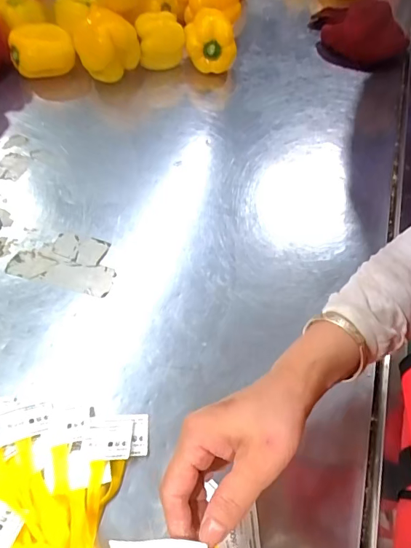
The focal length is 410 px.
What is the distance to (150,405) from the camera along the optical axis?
1.365ft

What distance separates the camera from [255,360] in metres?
0.453

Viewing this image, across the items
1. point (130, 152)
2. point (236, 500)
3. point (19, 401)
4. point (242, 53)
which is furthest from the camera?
point (242, 53)

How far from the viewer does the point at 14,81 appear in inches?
25.93

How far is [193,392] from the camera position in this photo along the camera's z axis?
1.401ft

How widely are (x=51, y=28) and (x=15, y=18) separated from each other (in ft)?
0.318

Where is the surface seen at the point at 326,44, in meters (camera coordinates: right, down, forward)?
(0.218, -0.410, 0.737)

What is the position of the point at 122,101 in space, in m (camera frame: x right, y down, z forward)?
(-0.134, -0.278, 0.662)

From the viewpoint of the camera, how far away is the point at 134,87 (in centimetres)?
67.1

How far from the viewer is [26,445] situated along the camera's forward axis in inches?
14.78

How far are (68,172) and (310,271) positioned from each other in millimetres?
356

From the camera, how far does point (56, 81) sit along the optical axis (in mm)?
655

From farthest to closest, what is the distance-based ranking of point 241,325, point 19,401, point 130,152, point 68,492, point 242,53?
point 242,53 > point 130,152 > point 241,325 > point 19,401 > point 68,492

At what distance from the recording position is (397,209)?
1.821 ft

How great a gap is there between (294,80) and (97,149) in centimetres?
36.8

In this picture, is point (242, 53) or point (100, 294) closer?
point (100, 294)

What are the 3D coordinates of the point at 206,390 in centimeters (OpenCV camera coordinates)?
(0.2, 12.4, 43.1)

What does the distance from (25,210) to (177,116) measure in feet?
0.894

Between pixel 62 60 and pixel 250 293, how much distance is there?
472mm

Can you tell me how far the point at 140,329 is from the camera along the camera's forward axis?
46.1 cm

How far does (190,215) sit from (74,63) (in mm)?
325

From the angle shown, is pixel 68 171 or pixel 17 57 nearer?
pixel 68 171

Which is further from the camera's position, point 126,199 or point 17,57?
point 17,57
